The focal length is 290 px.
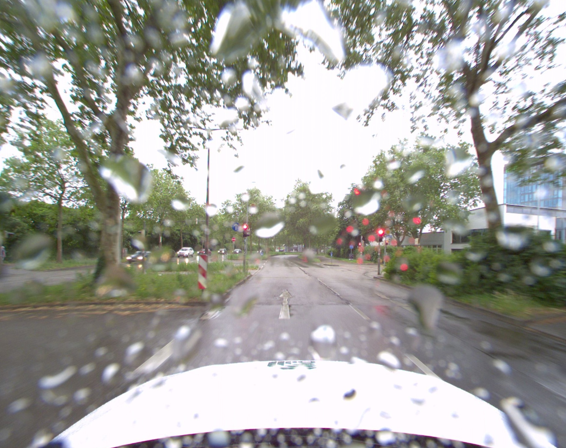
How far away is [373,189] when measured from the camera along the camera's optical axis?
46.1m

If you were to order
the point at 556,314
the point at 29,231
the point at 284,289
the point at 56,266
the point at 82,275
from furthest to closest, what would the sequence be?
the point at 29,231 → the point at 56,266 → the point at 82,275 → the point at 284,289 → the point at 556,314

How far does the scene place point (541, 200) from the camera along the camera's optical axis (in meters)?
27.2

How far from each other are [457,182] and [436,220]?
6058 mm

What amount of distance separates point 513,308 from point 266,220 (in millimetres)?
45508

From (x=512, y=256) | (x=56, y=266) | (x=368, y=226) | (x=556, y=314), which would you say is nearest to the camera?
(x=556, y=314)

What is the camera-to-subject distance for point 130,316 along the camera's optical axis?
686 cm

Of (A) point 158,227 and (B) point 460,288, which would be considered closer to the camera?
(B) point 460,288

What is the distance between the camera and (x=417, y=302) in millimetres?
8837

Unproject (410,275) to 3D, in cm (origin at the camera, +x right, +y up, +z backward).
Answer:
(599, -242, -1356)

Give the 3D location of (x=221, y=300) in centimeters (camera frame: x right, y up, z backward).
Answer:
(-184, -226, -861)

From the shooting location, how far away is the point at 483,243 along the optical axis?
9.79 metres

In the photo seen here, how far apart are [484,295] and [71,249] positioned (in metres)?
42.6

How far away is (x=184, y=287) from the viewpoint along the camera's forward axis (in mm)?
9543

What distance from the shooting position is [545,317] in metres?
6.03

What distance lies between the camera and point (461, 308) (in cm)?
793

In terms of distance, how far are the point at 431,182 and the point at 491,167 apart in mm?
33993

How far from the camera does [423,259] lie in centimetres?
1290

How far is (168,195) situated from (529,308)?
4332 cm

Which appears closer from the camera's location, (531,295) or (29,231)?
(531,295)

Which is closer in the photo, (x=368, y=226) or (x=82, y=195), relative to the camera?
(x=82, y=195)

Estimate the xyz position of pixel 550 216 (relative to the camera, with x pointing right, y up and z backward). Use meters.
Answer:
(44.43, 1.13, -48.20)

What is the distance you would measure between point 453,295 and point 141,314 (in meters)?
9.31
